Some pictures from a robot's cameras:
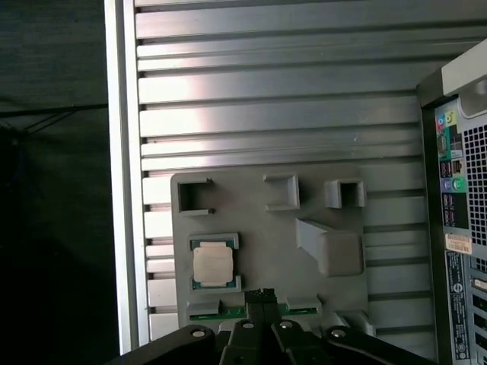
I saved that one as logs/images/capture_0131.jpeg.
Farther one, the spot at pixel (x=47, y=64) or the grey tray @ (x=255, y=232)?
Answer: spot at pixel (x=47, y=64)
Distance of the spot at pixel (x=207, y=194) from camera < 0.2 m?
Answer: Nope
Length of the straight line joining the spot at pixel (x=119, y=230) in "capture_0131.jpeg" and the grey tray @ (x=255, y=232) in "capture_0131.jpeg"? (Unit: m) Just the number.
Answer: 0.159
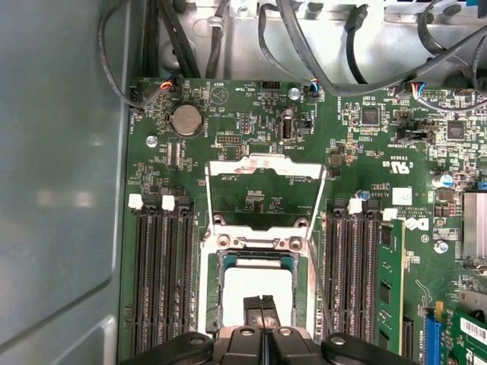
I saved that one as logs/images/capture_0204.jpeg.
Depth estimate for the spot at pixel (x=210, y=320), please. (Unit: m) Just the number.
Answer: 0.196
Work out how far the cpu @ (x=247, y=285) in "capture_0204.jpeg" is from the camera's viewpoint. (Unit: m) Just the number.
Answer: 0.189
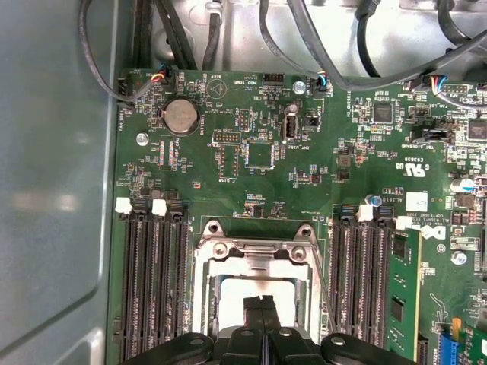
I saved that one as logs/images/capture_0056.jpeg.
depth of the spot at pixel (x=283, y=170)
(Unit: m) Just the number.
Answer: 0.183
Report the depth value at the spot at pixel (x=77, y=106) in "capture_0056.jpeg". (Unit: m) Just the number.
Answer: 0.147
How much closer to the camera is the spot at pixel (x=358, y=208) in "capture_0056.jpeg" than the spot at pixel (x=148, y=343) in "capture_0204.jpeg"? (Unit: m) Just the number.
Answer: 0.026
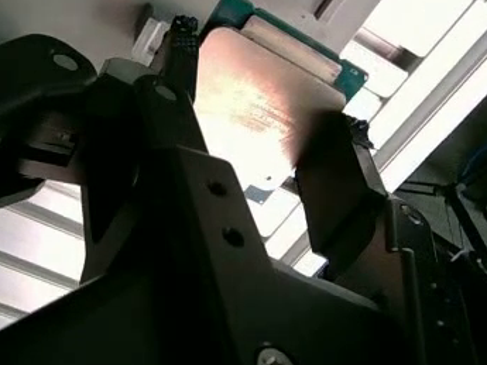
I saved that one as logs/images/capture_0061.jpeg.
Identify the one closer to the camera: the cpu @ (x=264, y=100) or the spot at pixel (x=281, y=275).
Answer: spot at pixel (x=281, y=275)
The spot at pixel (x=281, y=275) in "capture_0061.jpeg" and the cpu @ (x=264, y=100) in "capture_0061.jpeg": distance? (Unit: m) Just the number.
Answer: 0.068
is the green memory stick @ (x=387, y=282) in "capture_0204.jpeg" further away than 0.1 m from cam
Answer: Yep
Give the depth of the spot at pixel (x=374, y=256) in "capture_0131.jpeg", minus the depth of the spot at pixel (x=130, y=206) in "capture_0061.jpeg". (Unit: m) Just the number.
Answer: 0.258
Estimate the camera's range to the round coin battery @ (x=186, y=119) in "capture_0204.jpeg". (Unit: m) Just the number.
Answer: 0.197
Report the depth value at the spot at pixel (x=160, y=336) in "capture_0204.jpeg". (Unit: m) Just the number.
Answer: 0.195
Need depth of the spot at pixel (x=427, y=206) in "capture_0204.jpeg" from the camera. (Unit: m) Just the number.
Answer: 0.199
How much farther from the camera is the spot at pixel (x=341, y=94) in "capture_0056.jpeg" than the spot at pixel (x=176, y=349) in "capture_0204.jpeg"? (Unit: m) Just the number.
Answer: 0.092
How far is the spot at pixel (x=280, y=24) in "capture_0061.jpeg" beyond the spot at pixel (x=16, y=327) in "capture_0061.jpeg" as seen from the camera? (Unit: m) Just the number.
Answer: 0.075
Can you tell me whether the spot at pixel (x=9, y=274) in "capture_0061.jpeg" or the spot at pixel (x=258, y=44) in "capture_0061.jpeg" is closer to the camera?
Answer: spot at pixel (x=258, y=44) in "capture_0061.jpeg"
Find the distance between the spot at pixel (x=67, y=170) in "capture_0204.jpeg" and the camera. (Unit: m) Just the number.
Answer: 0.141
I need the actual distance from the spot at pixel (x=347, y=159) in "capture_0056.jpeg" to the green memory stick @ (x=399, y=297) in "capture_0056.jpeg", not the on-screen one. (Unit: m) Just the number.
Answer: 0.082
